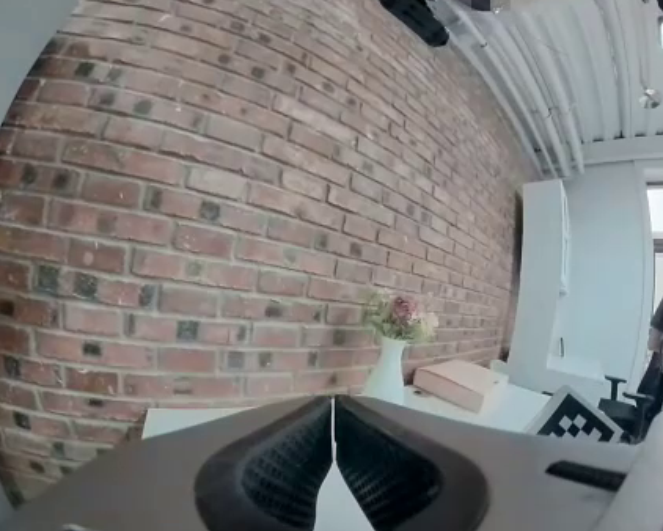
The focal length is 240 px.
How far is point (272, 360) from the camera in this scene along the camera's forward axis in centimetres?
51.7

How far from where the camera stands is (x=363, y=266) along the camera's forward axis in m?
0.665

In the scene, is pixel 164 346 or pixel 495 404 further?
pixel 495 404

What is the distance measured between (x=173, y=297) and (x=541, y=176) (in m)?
3.399

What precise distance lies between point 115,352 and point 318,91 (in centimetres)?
77.3

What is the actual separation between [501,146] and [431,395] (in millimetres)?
1648

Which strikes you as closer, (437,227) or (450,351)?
(437,227)

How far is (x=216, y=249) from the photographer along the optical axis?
17.86 inches

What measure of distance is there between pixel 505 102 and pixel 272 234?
86.00 inches

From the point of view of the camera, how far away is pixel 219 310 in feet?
1.496

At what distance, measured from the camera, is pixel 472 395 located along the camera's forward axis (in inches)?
23.75

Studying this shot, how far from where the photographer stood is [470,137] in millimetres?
1067

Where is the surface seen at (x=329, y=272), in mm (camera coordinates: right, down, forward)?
(-6, 18, 600)

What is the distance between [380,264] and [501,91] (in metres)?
1.901

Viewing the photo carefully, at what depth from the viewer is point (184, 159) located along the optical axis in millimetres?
414

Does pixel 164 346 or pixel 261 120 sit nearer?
pixel 164 346

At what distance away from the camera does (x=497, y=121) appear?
52.74 inches

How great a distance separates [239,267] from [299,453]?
1.477 ft

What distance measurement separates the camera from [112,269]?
1.135 feet

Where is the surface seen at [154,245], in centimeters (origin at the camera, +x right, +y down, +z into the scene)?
(-33.3, -4.1, 39.0)

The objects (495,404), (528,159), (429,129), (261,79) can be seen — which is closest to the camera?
(261,79)

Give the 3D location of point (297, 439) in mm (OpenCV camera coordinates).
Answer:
(-12, 62, 72)

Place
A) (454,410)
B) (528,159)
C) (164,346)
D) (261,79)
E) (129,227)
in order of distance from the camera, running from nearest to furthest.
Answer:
(129,227)
(164,346)
(261,79)
(454,410)
(528,159)
